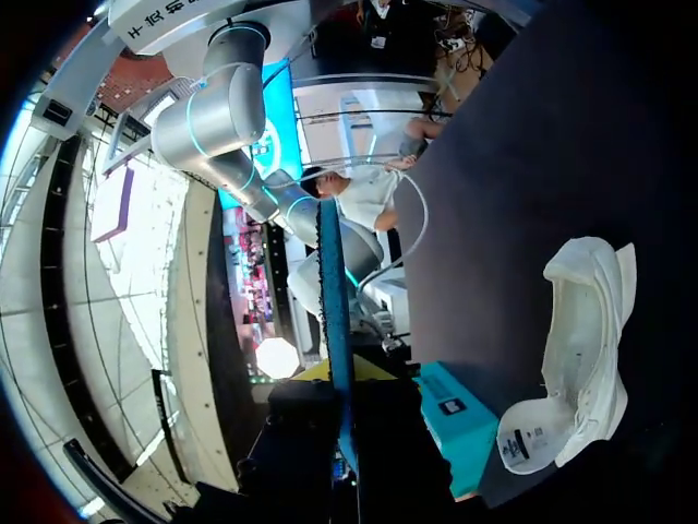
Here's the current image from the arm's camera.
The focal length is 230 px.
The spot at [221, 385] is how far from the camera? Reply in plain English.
Relative to the camera, the spot at [221, 385] sits at a depth of 481.5 centimetres.
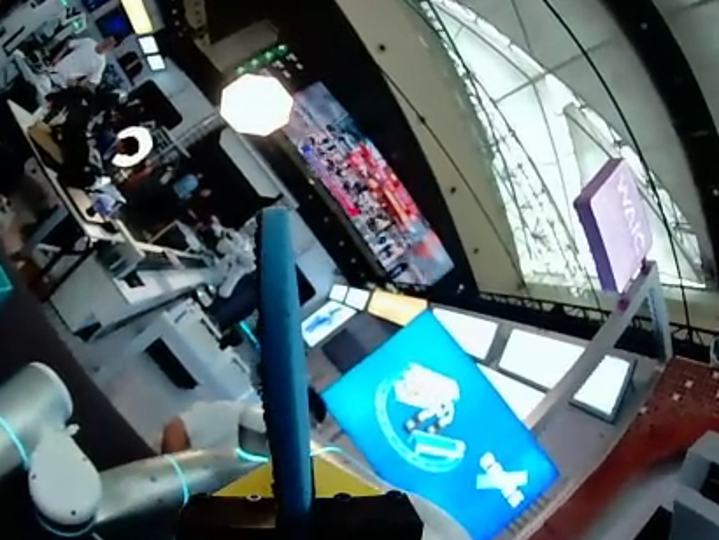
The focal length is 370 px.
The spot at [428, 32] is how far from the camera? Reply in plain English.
Relative to the camera, the spot at [428, 32] sits at a depth of 481.0 centimetres.
